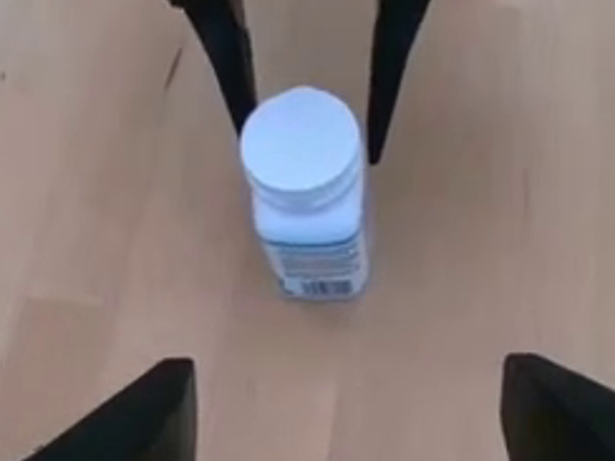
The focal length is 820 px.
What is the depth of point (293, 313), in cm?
32.9
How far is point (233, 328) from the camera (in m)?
0.330
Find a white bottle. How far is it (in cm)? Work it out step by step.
Location: (298, 137)
Edges: (254, 201), (364, 189)
Size in the image = √((364 − 254)² + (201 − 189)²) = 111 px
Actual size ≈ 3.7 cm
Distance from the camera = focal length × actual size / size in the image = 820 × 3.7 / 111 = 27.3 cm
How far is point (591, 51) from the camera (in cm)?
35.8
